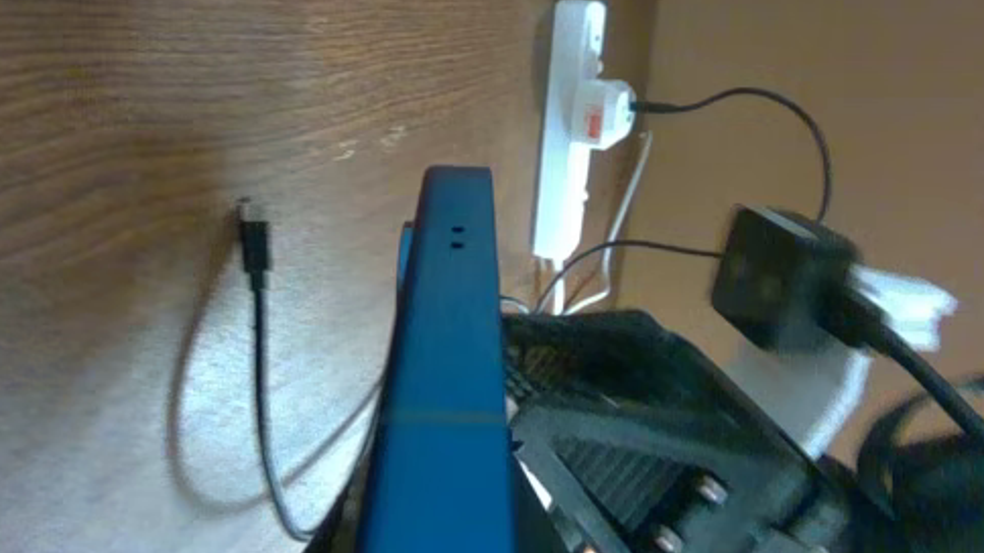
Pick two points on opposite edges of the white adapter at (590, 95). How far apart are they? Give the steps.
Actual size ~ 20.4 cm
Opposite edges: (575, 250), (600, 2)
Apparent size = sqrt((600 - 575)**2 + (250 - 2)**2) = 249 px
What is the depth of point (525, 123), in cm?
47.9
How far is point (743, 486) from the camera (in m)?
0.193
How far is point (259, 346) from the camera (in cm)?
25.8
